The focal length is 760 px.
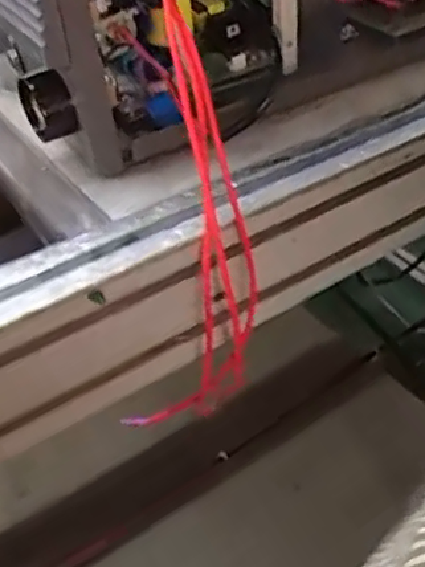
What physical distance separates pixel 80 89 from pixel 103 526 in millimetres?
542

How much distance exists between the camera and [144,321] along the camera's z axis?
0.38 m

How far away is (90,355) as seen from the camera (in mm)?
372

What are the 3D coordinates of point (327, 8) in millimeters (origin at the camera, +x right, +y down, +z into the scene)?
(85, -202, 541)

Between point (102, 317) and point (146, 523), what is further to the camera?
point (146, 523)

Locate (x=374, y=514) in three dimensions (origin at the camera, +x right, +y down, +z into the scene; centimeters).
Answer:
(19.4, 27.5, 93.3)

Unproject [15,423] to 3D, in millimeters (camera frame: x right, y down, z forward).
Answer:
(-93, 65, 368)

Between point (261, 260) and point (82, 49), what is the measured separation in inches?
5.64

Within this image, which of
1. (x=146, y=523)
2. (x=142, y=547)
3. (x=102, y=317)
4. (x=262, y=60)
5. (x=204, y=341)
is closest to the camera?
(x=102, y=317)

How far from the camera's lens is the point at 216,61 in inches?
18.61

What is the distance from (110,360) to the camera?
382 millimetres

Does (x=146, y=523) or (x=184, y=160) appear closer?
(x=184, y=160)

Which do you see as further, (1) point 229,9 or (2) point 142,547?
(2) point 142,547

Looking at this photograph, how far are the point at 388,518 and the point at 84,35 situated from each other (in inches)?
29.20

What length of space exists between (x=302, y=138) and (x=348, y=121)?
0.03 metres

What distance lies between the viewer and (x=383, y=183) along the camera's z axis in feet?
1.43

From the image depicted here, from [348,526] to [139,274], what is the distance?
66.6 cm

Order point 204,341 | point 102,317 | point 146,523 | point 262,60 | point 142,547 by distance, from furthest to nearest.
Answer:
point 142,547, point 146,523, point 262,60, point 204,341, point 102,317

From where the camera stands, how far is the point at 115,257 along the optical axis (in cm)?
36.4

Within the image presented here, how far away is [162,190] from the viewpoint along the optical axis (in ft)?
1.34

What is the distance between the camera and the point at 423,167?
17.76 inches

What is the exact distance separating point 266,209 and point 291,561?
636 mm

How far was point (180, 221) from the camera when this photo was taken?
1.250 feet
